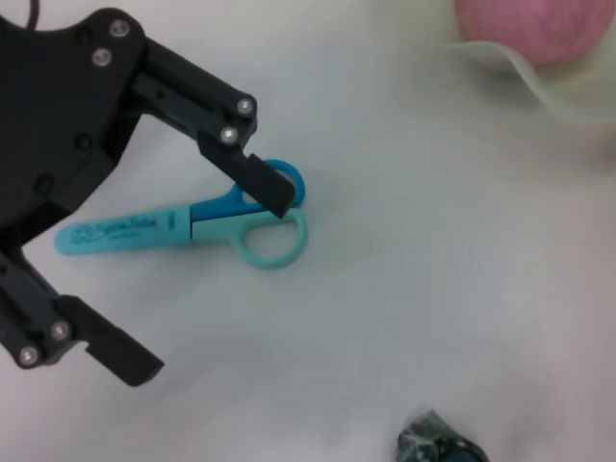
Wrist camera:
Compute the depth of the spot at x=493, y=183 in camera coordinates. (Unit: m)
0.260 m

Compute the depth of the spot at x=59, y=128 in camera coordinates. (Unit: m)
0.153 m

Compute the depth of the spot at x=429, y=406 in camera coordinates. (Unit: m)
0.229 m

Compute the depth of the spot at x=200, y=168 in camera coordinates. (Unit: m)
0.287 m

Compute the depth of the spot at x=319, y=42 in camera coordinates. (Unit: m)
0.305 m

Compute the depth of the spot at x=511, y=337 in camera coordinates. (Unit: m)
0.234 m

